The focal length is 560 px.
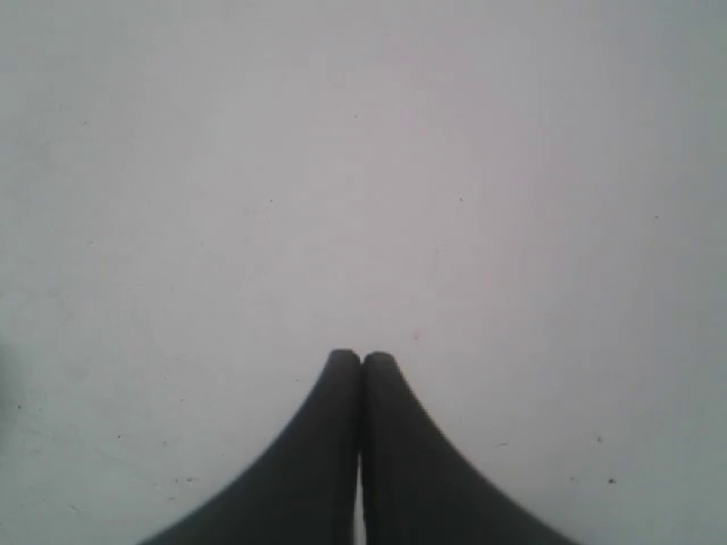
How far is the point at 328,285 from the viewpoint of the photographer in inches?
11.30

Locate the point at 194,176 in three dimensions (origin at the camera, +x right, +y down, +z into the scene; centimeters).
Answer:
(-8.8, -3.8, 29.6)

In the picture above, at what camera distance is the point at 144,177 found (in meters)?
0.29

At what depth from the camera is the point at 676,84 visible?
0.34 m

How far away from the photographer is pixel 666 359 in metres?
0.29

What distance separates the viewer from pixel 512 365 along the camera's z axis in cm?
28.5

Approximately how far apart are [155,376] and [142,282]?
0.05 metres

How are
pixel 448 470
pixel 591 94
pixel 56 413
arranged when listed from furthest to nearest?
pixel 591 94 > pixel 56 413 > pixel 448 470

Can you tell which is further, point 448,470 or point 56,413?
point 56,413

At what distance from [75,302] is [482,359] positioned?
20.2 centimetres

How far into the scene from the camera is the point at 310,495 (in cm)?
6.8

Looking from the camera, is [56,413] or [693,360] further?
[693,360]

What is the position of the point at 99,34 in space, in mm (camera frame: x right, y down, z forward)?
(-146, -120, 314)

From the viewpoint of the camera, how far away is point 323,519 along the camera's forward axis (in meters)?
0.06

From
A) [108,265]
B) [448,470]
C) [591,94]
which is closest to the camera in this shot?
[448,470]

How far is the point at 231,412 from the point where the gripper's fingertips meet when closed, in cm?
16.4

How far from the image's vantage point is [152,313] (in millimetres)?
274

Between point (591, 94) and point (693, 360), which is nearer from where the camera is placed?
point (693, 360)

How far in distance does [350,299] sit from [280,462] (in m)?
0.21

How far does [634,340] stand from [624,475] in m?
0.07

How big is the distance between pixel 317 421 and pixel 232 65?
0.27 m

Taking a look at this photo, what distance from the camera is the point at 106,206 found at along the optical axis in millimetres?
287

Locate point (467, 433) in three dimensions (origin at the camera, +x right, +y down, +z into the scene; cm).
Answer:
(5.1, 8.9, 27.3)

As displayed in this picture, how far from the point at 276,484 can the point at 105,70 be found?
30.0cm

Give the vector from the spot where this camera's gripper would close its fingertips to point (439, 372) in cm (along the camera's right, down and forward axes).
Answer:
(3.9, 3.0, 16.0)

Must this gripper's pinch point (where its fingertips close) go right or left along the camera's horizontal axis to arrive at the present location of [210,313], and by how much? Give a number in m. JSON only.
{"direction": "left", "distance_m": 0.074}

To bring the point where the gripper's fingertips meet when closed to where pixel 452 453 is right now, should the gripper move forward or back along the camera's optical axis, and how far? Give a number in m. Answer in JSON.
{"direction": "back", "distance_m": 0.039}
